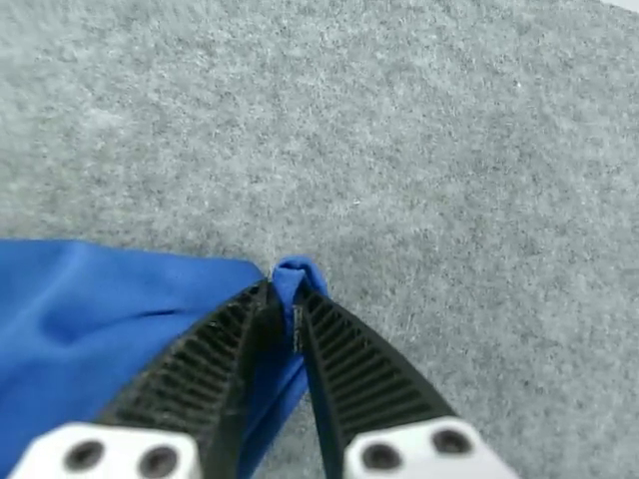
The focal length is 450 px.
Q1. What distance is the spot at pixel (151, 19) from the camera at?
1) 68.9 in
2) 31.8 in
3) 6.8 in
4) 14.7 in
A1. 3

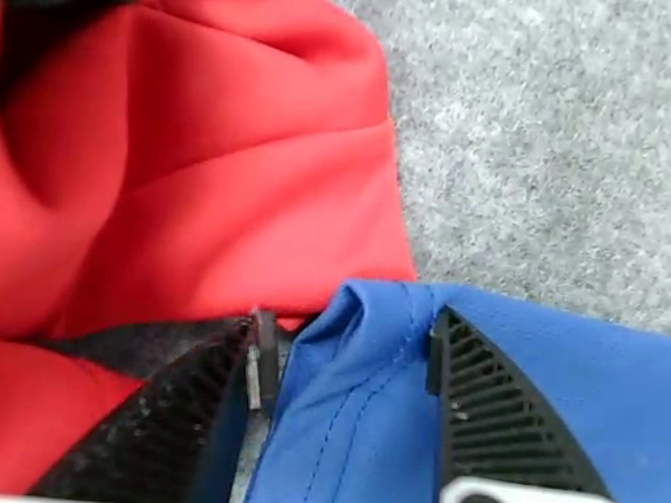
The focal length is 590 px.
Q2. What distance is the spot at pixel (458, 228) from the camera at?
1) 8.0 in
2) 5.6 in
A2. 2

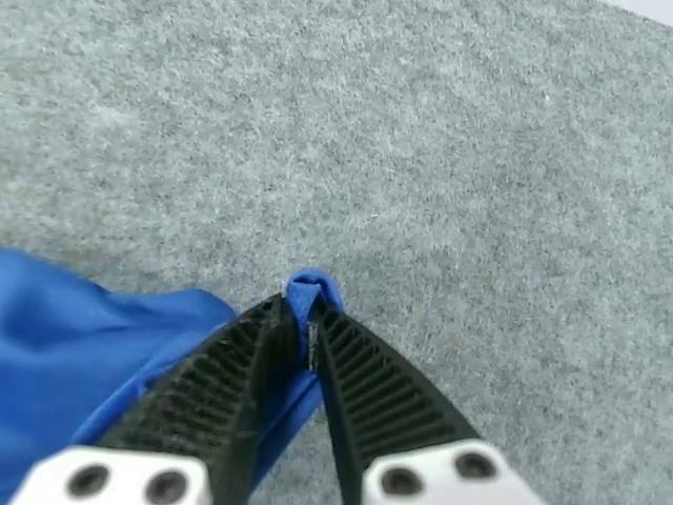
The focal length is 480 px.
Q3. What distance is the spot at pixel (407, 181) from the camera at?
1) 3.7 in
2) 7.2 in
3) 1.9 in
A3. 2

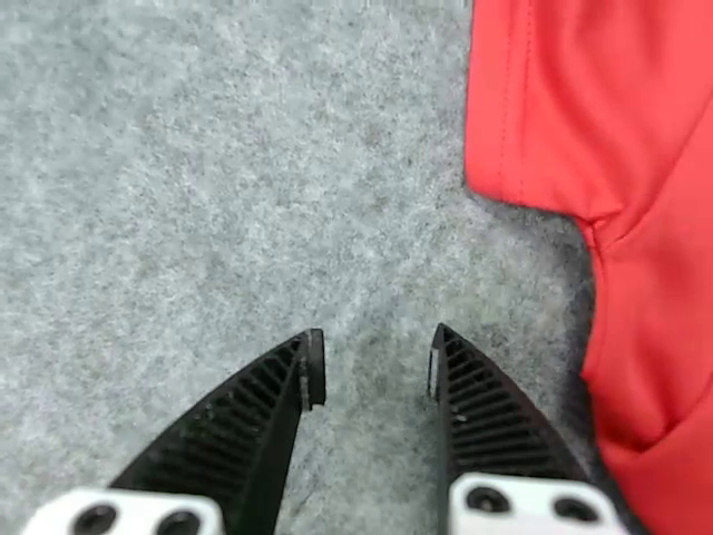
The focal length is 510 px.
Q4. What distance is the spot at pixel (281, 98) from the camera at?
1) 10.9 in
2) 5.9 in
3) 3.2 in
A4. 2

